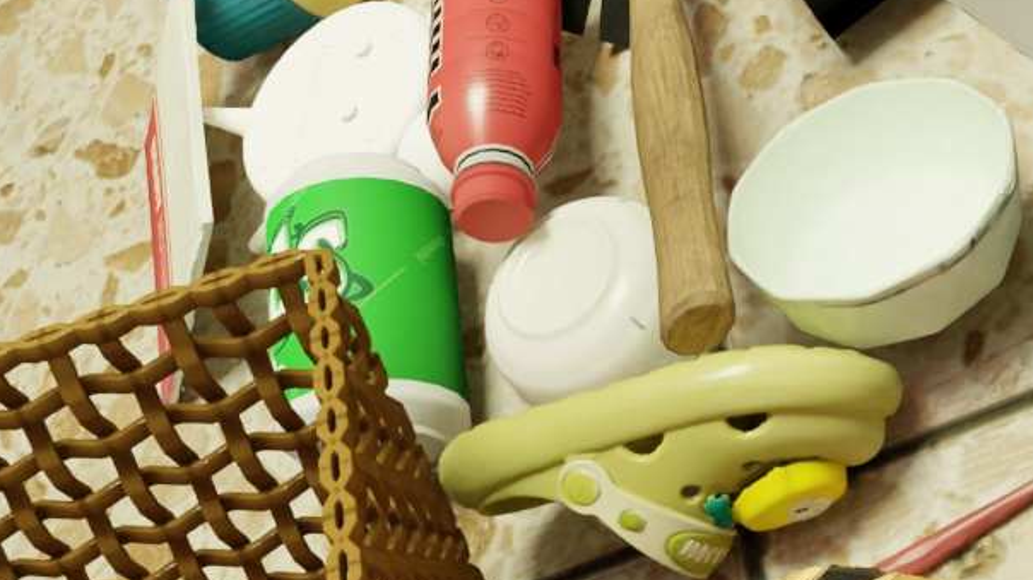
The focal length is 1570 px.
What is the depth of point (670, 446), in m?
0.577
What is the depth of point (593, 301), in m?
0.674
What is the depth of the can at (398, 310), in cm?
73.0
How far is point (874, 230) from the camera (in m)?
0.589
